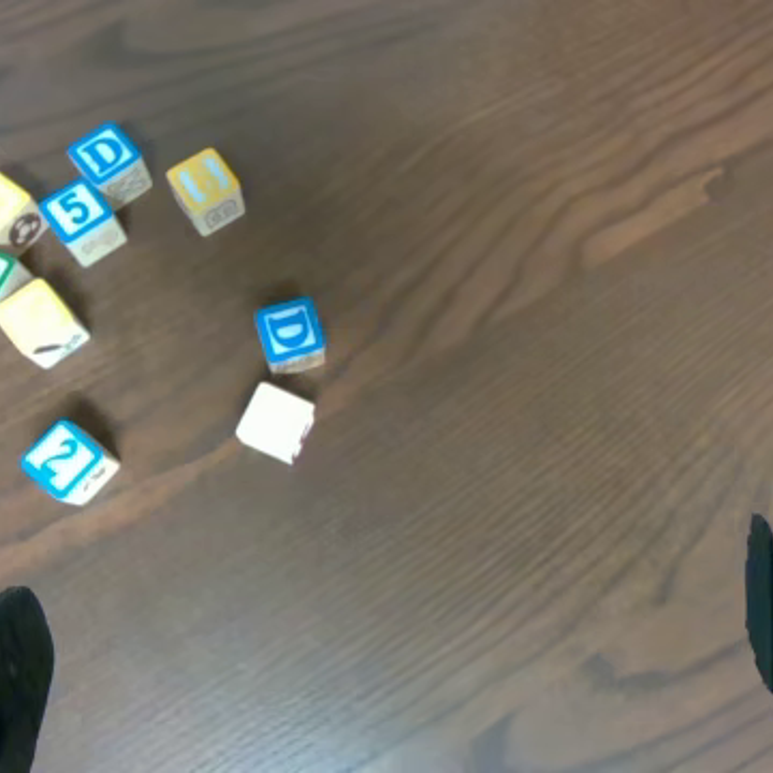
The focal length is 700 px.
- is the blue-faced cube at (69,462) thinner than 7.8 centimetres across
= yes
- What's the pale yellow-faced cube at (207,192)'s width? Answer in centimetres. Number only.
= 3.4
- In this picture, how far from the camera is the blue-faced cube at (69,462)? Answer in centimetres. Number only.
= 34.3
- Camera-to-pale yellow-faced cube at (207,192) range? Answer in centimetres. Number only.
= 39.0
